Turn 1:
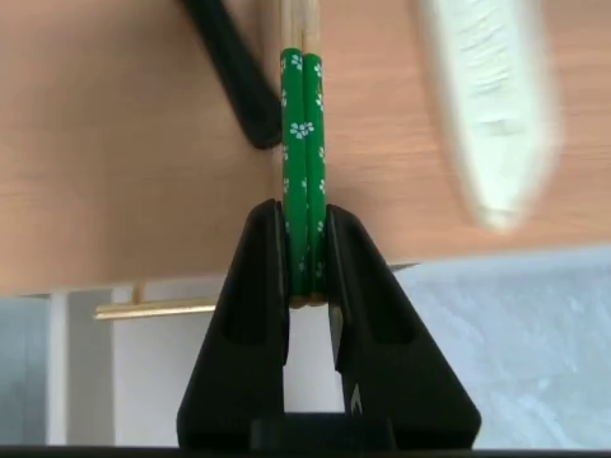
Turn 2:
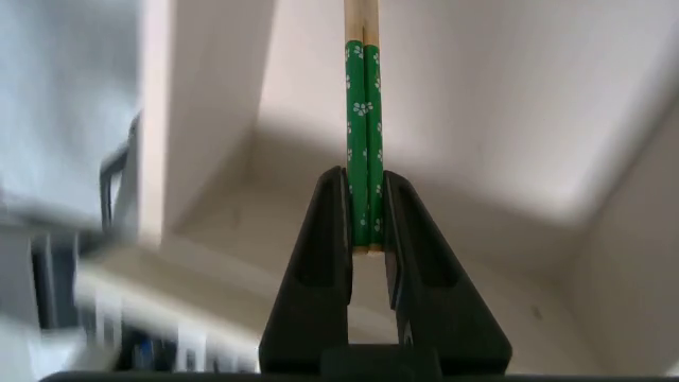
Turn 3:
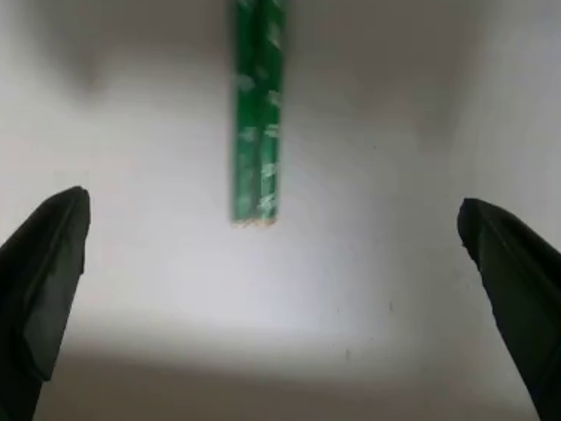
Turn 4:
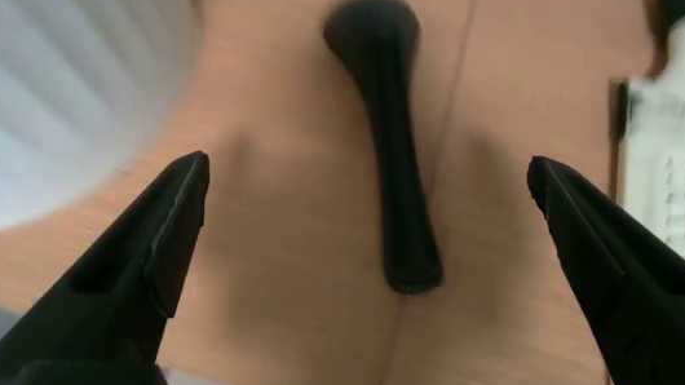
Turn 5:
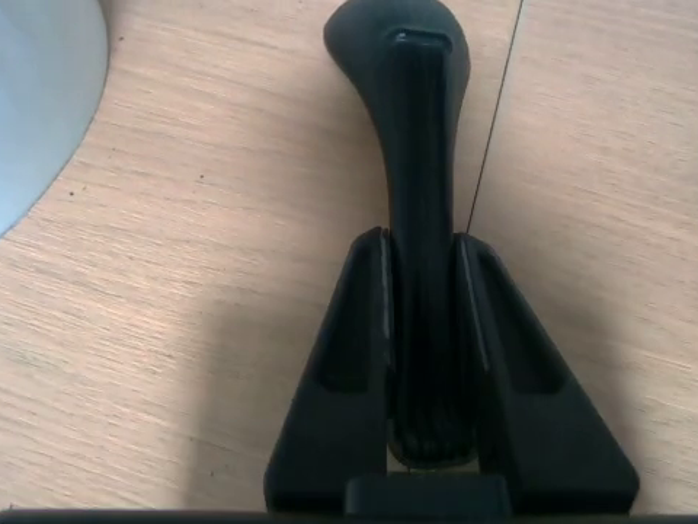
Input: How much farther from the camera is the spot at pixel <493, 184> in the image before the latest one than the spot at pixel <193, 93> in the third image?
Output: 0.063 meters
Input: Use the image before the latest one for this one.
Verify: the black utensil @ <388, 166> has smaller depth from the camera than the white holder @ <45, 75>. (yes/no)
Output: No
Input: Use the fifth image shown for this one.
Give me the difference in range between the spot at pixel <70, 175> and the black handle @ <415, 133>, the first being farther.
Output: Approx. 0.042 meters
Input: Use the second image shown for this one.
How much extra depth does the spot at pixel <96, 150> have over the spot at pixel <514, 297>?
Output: Approx. 0.630 meters
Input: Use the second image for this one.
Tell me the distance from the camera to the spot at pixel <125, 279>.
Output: Approx. 0.223 meters
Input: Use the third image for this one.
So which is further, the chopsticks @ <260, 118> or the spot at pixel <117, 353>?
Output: The spot at pixel <117, 353>
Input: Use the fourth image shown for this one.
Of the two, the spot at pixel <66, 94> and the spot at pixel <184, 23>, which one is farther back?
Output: The spot at pixel <184, 23>
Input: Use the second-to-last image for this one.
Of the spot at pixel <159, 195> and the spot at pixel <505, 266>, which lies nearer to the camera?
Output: The spot at pixel <159, 195>
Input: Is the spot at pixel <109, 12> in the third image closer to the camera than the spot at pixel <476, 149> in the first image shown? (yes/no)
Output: Yes
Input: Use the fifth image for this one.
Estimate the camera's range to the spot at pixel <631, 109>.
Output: Approx. 0.159 meters
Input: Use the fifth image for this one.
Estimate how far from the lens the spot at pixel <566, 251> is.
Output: Approx. 0.149 meters
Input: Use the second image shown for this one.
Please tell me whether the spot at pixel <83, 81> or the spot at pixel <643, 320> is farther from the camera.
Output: The spot at pixel <83, 81>
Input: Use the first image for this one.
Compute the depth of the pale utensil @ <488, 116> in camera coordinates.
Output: Approx. 0.218 meters
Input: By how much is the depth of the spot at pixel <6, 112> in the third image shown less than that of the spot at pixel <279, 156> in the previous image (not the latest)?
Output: 0.061 meters
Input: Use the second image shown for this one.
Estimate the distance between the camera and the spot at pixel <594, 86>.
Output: Approx. 0.275 meters
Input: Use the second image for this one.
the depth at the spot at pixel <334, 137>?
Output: Approx. 0.330 meters
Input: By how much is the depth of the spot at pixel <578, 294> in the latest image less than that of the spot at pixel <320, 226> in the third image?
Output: 0.022 meters
